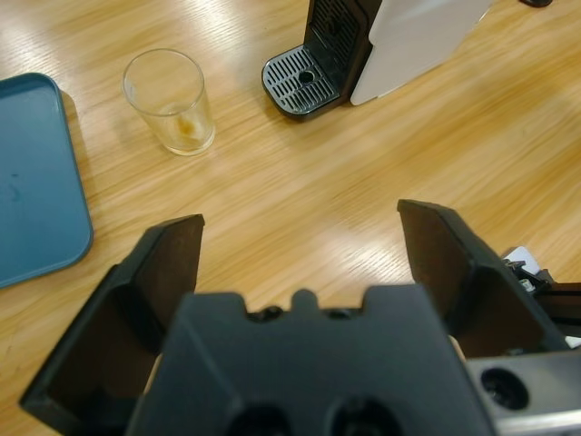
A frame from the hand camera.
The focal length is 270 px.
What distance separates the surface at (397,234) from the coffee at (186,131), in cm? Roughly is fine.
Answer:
27 centimetres.
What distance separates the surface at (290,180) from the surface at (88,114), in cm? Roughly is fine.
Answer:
25 centimetres.
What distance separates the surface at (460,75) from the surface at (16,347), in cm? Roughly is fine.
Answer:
64 centimetres.
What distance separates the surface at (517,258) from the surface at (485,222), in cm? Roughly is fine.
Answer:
6 centimetres.
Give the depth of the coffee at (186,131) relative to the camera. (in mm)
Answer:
273 millimetres.
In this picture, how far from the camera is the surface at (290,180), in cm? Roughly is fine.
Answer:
33 centimetres.
